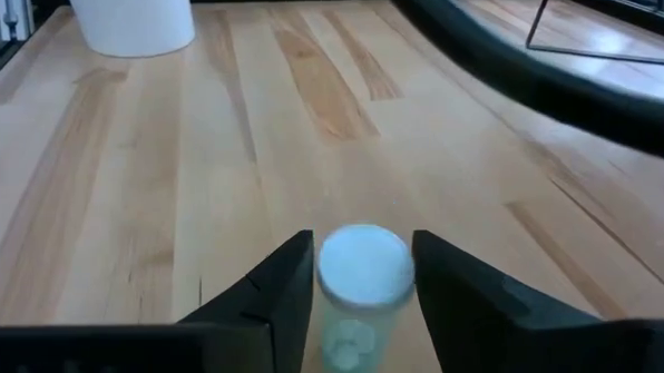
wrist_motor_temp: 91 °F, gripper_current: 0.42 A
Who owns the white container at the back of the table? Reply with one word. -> Unknown
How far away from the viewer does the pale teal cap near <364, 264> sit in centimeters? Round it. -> 10cm
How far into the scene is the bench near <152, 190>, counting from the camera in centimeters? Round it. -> 20cm
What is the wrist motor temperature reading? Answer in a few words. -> 91 °F
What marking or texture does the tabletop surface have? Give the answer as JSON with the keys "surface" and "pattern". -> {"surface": "tabletop", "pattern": "wood grain in light and darker brown strips"}
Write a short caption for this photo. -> Gripper closing around a capped bottle
